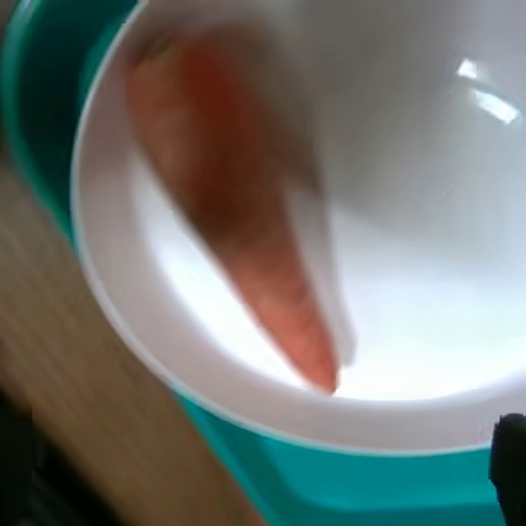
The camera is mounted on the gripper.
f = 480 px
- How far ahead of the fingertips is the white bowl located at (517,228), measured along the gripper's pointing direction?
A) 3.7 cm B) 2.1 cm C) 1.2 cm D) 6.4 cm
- D) 6.4 cm
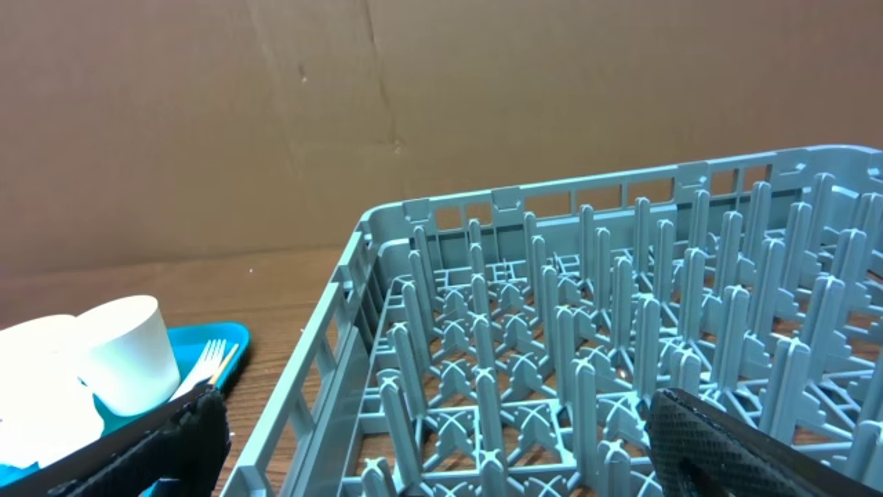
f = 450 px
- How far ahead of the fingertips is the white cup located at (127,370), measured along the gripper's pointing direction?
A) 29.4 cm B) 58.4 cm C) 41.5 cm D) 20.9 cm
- D) 20.9 cm
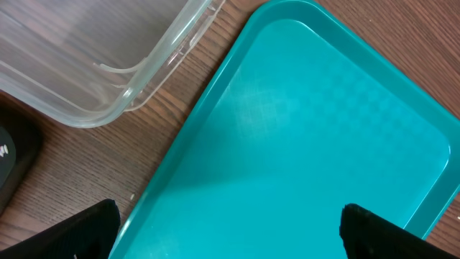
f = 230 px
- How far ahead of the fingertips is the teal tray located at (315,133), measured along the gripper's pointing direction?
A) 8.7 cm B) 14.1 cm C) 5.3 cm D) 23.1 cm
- B) 14.1 cm
